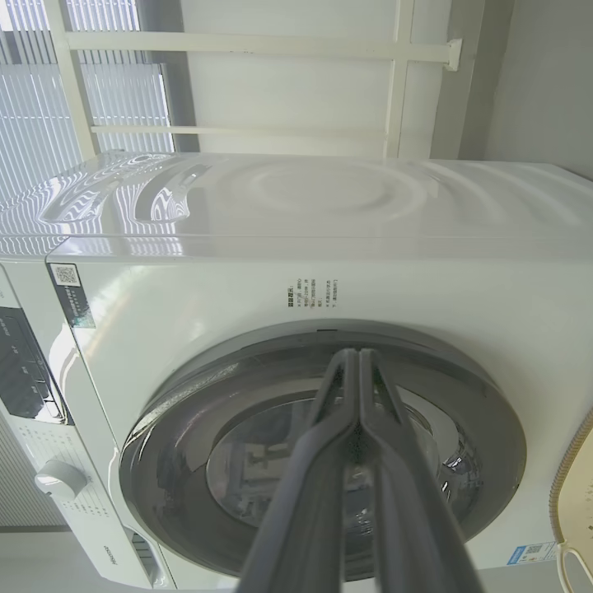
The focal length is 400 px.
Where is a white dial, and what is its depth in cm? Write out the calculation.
Pixel: (60, 480)
Edge pixels: (41, 468), (79, 492)
Span in the image = √((79 − 41)² + (492 − 468)²) = 45 px
Actual span ≈ 5.2 cm
Distance from the camera = focal length × actual span / span in the image = 400 × 5.2 / 45 = 46.2 cm
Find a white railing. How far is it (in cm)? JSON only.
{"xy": [397, 50], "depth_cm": 106.3}
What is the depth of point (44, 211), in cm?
41.6
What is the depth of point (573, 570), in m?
0.525
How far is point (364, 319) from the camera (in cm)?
39.4
